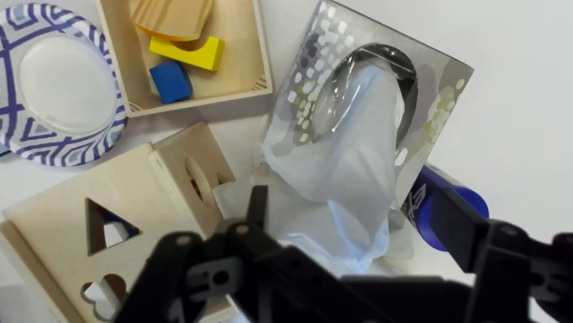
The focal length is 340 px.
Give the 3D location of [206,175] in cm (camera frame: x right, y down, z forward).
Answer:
(-6.9, 1.2, 29.3)

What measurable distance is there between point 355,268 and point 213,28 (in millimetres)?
254

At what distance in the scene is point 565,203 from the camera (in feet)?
1.264

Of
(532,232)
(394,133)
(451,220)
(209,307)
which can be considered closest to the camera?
(451,220)

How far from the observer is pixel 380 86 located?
0.200 metres

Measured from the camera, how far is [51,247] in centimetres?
25.1

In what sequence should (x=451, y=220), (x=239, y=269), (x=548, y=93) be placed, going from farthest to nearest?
(x=548, y=93), (x=451, y=220), (x=239, y=269)

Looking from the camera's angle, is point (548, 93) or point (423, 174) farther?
point (548, 93)

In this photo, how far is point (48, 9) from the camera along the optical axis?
0.303 m

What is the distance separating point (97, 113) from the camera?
0.353 metres

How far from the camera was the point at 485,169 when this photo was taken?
1.230ft

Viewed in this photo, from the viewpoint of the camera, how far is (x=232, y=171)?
37.2 centimetres

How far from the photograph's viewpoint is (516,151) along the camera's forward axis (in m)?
0.370

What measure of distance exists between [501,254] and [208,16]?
0.316 meters

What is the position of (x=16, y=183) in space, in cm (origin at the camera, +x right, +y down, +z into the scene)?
(-29.8, 2.4, 37.6)

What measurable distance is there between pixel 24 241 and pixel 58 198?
4.4cm

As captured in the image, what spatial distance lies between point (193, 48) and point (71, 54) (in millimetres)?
128

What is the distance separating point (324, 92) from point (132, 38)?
0.689 ft

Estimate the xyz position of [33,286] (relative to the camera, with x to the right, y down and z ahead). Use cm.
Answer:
(-18.6, 9.2, 25.0)

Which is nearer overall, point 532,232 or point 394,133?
point 394,133

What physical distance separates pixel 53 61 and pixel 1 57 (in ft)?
0.137

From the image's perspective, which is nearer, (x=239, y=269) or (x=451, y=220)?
(x=239, y=269)

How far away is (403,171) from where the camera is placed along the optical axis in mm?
237
